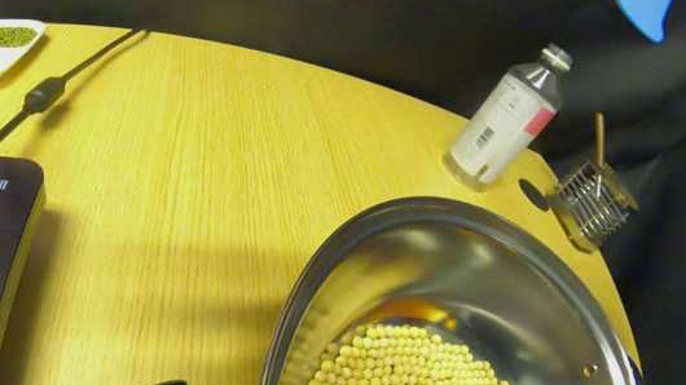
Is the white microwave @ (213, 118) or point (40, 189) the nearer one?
Can't see any white microwave

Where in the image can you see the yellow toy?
No yellow toy in view

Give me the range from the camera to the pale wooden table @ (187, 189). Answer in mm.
240 mm

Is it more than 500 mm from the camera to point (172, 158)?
No

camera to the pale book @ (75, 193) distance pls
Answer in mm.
No pale book in view

